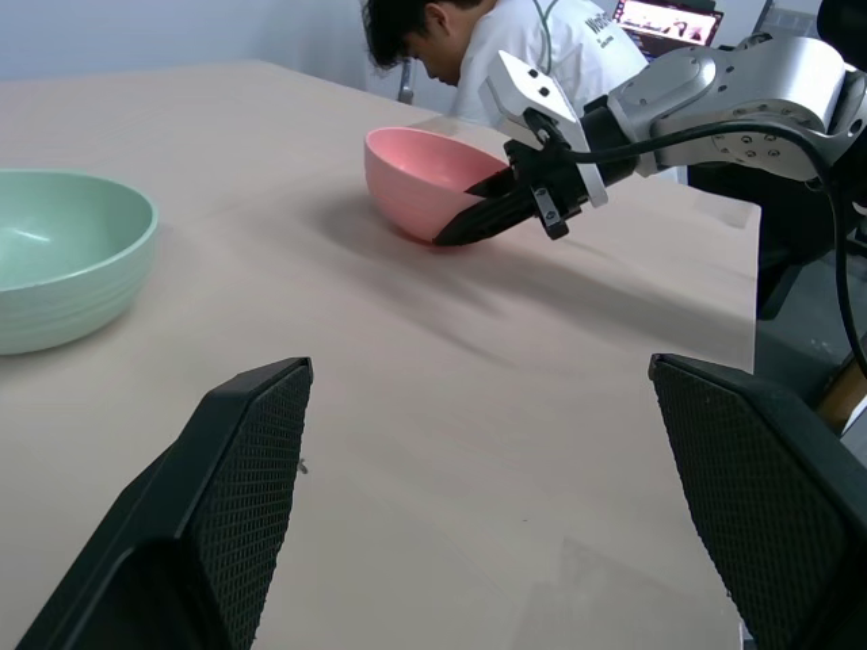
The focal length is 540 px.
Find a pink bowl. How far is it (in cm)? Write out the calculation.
Pixel: (428, 190)
Edge pixels: (366, 153), (471, 205)
Span in the image = √((471 - 366)² + (205 - 153)²) = 117 px
True span ≈ 8.7 cm
Depth = focal length · true span / span in the image = 540 · 8.7 / 117 = 40.2 cm
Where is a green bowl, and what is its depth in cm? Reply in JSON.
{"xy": [76, 230], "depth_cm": 33.0}
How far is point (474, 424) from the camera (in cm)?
27.7
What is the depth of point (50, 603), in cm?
5.3
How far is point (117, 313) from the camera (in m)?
0.28
